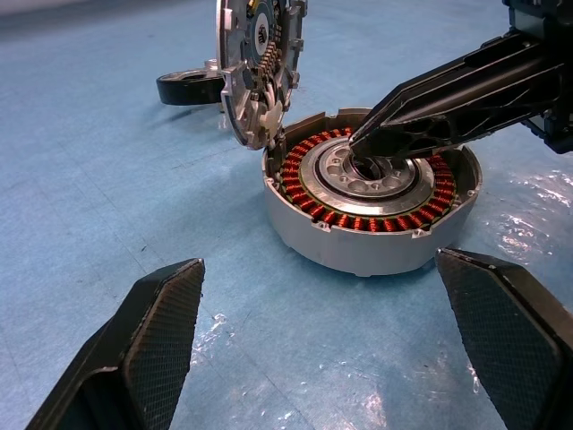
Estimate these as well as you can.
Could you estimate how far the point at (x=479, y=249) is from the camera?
Maybe 6 in.
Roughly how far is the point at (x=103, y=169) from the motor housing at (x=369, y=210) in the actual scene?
approx 6 in
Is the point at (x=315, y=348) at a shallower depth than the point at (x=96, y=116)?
Yes
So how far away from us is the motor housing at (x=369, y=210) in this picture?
It's about 5 in away.
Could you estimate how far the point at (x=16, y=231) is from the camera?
Close to 6 in.
